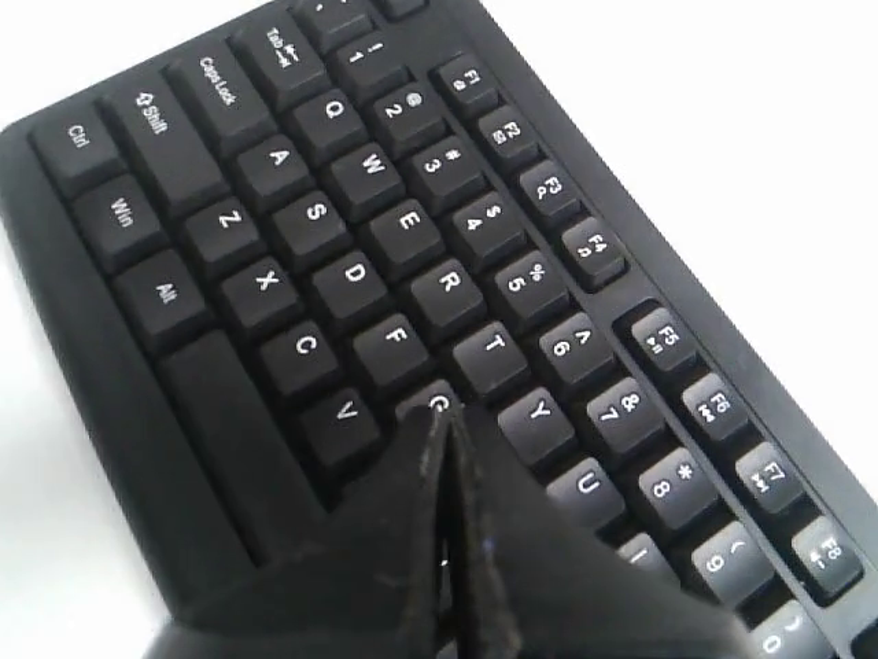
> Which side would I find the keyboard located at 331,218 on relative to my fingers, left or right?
left
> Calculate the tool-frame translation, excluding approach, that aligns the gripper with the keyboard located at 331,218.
left by 0.027 meters, up by 0.035 meters
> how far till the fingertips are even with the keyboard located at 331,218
~0.063 meters
